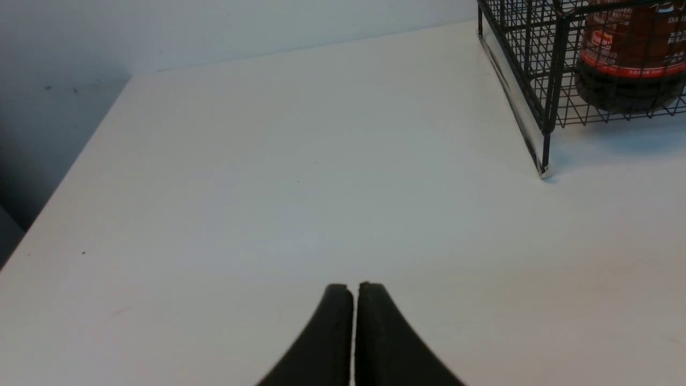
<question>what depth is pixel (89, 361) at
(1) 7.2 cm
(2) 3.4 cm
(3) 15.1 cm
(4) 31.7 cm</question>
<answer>(4) 31.7 cm</answer>
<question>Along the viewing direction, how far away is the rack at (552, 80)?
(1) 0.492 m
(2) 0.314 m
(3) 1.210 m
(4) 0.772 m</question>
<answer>(2) 0.314 m</answer>
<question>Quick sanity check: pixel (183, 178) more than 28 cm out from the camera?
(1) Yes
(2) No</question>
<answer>(1) Yes</answer>
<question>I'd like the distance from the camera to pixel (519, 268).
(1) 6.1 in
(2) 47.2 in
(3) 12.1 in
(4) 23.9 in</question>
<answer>(3) 12.1 in</answer>
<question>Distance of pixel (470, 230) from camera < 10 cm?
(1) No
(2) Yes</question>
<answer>(1) No</answer>
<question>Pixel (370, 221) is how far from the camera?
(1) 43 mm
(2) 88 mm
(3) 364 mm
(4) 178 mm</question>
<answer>(3) 364 mm</answer>
